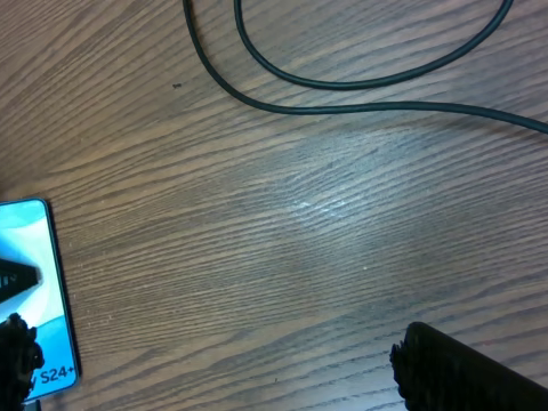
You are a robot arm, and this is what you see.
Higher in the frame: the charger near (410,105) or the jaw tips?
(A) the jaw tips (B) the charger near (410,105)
(B) the charger near (410,105)
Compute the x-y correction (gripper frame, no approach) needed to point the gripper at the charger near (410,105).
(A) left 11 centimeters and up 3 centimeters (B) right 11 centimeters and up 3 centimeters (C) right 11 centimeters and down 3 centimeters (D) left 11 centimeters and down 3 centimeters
(B) right 11 centimeters and up 3 centimeters
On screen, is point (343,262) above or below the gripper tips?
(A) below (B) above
(B) above
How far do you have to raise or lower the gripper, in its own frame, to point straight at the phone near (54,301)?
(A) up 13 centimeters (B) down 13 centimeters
(B) down 13 centimeters
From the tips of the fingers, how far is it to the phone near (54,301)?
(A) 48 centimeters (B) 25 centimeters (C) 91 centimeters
(B) 25 centimeters
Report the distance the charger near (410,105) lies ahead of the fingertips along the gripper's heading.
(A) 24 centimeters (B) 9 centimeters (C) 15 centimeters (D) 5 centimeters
(C) 15 centimeters
